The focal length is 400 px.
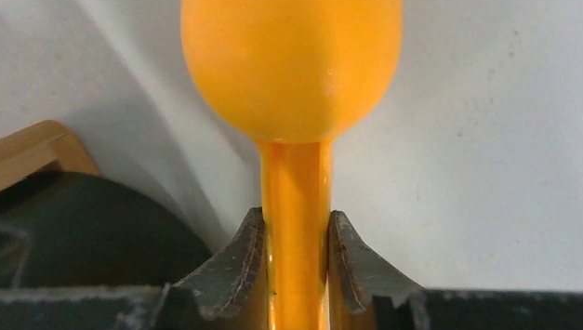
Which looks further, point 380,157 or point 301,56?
point 380,157

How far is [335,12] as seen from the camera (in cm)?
9.7

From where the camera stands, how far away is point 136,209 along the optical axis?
0.515 feet

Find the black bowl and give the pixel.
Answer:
(73, 228)

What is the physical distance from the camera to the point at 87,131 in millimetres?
171

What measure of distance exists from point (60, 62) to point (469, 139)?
161 mm

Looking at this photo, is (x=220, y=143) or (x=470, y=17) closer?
(x=470, y=17)

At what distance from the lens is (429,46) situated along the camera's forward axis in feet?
0.45

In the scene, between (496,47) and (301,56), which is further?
(496,47)

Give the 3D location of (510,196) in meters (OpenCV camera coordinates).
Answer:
(0.084, 0.012, 0.150)

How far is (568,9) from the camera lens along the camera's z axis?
4.91 inches

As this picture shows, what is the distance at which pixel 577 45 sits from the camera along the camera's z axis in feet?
0.42

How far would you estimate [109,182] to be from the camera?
0.528 feet

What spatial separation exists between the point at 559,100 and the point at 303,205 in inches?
3.80

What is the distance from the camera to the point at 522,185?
0.486 ft

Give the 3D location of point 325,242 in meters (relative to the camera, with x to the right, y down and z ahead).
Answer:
(0.011, 0.025, 0.128)

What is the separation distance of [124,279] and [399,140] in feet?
0.36

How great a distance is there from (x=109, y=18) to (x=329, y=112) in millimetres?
100
